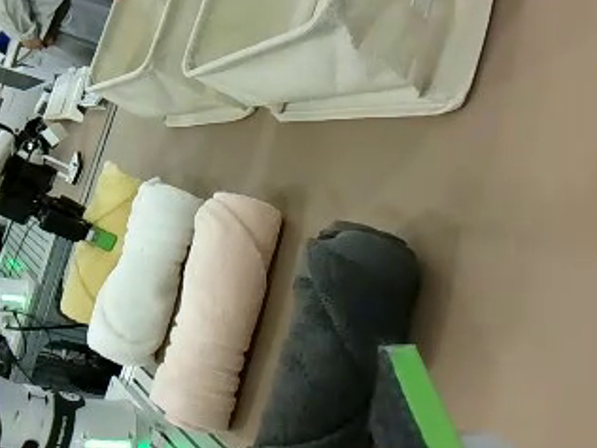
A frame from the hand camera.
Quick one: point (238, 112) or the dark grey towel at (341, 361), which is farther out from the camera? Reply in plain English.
Of the dark grey towel at (341, 361) and point (238, 112), the one sitting further away is point (238, 112).
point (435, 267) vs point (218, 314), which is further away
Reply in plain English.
When point (435, 267) and point (218, 314) are compared by camera distance, the farther is point (218, 314).
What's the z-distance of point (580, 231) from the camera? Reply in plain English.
From the lens, point (580, 231) is about 37.3 centimetres away.
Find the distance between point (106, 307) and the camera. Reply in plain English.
Point (106, 307) lies at roughly 75.9 centimetres from the camera.
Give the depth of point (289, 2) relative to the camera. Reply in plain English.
From the lens, point (289, 2) is about 69.7 centimetres away.
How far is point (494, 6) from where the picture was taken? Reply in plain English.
The camera is separated from point (494, 6) by 48.1 centimetres.
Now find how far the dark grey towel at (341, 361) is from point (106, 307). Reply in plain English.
distance from point (106, 307) to the dark grey towel at (341, 361) is roughly 41.1 centimetres
